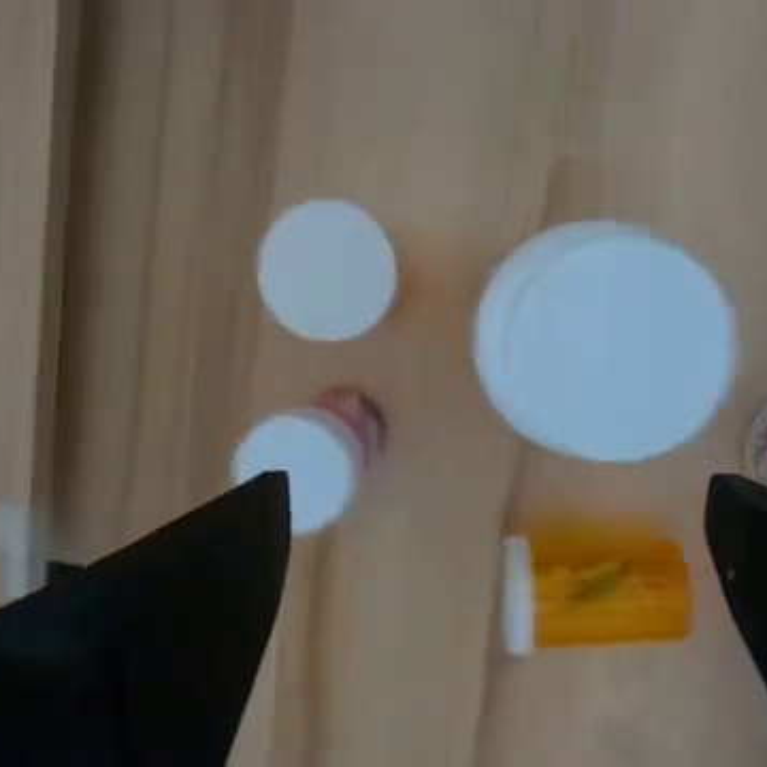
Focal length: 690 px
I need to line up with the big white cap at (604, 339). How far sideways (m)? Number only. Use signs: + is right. 0.025
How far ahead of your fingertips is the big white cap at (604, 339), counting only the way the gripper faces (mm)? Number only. 56
